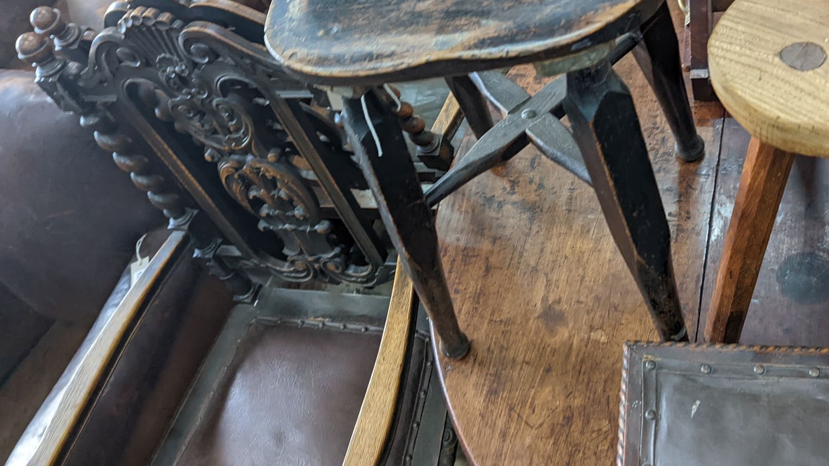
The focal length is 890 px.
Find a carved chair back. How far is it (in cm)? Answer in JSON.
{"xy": [220, 134], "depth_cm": 114.3}
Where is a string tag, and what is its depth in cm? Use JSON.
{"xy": [371, 126], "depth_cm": 89.3}
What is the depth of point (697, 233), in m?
1.188
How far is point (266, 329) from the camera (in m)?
1.338
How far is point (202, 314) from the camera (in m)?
1.355
